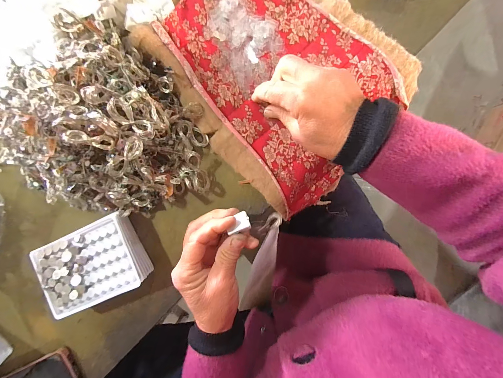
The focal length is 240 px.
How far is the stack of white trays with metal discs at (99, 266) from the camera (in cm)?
32.0
